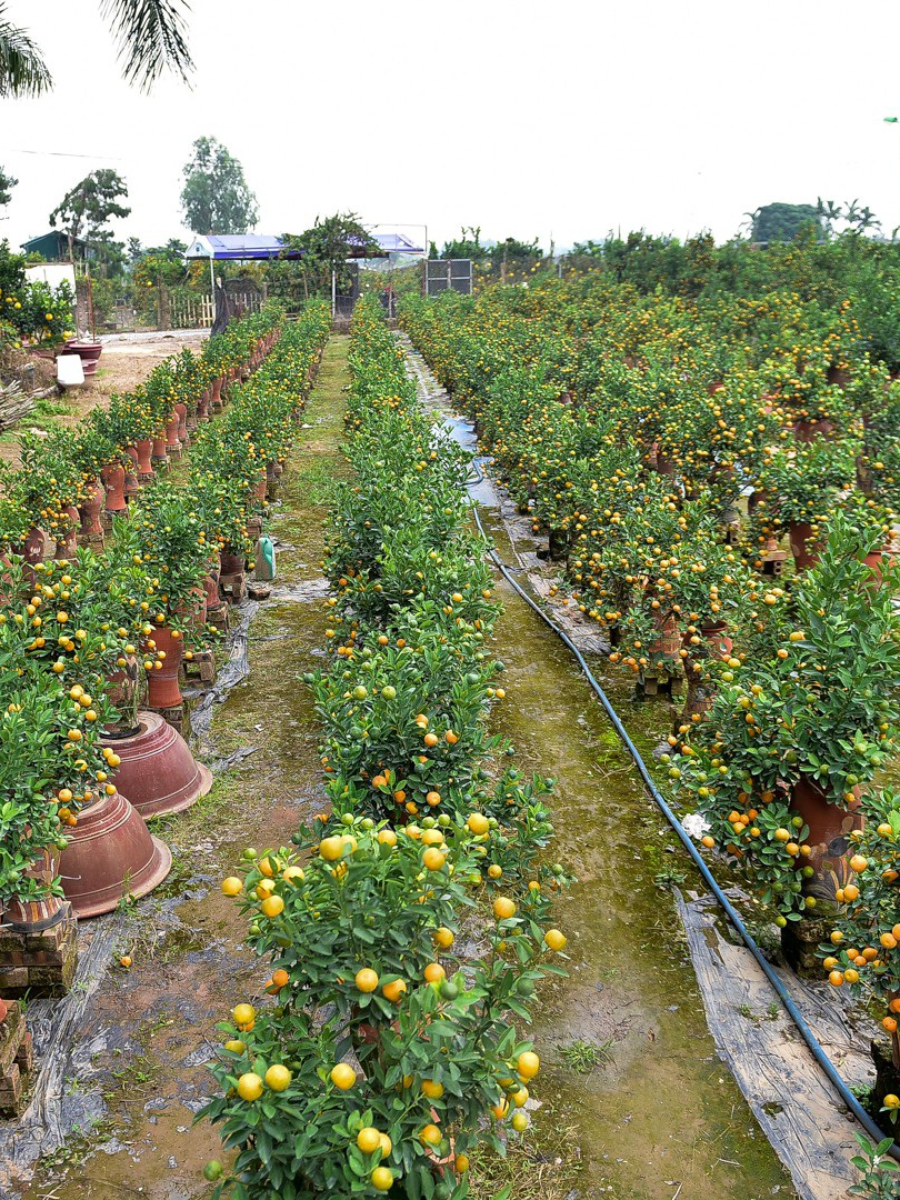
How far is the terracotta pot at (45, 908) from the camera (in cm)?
403.9
